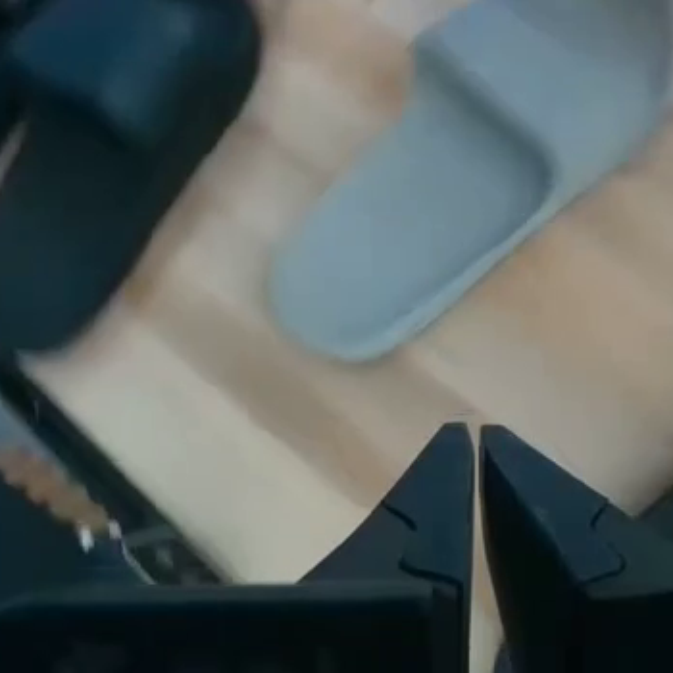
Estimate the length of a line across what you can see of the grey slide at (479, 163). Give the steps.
True span ≈ 9.8 cm
Edge pixels: (412, 81), (533, 230)
Span in pixels = √((533 - 412)² + (230 - 81)²) = 192 px
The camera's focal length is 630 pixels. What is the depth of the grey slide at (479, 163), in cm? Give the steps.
Distance = focal length × true span / span in pixels = 630 × 9.8 / 192 = 32.2 cm
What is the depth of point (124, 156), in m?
0.330
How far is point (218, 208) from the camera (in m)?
0.350
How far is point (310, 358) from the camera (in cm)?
32.4
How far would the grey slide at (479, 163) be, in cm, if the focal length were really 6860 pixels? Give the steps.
Distance = focal length × true span / span in pixels = 6860 × 9.8 / 192 = 350.1 cm
